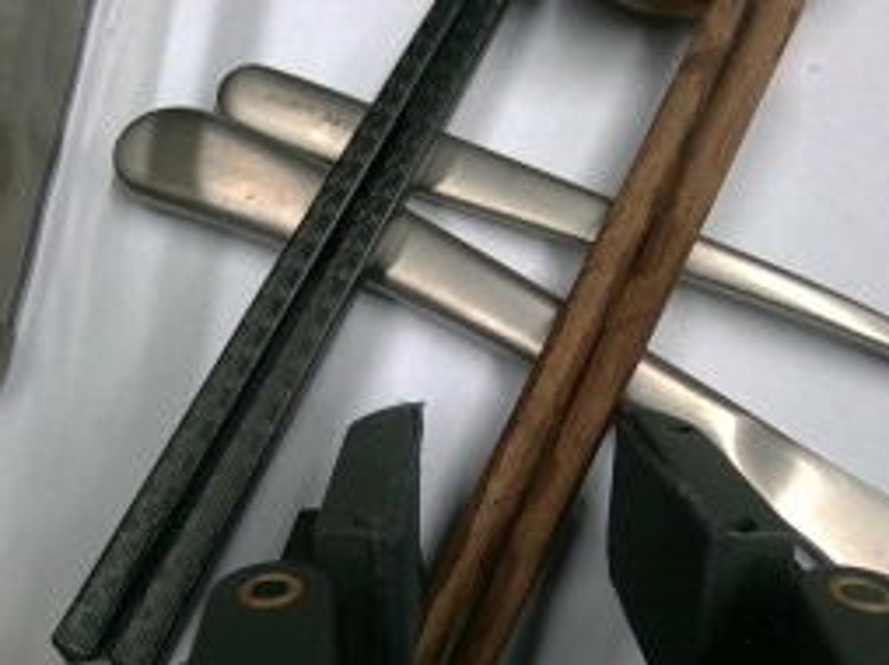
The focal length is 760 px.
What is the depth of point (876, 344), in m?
0.115
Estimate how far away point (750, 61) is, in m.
0.105
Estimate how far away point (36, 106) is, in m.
0.120
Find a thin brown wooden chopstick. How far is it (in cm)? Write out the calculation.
Pixel: (491, 568)
Endpoints: (522, 392), (604, 431)
Span in pixels = sqrt((604 - 522)**2 + (431 - 392)**2) = 91 px
Actual span ~ 1.2 cm
Depth = focal length * actual span / span in pixels = 760 * 1.2 / 91 = 10.0 cm
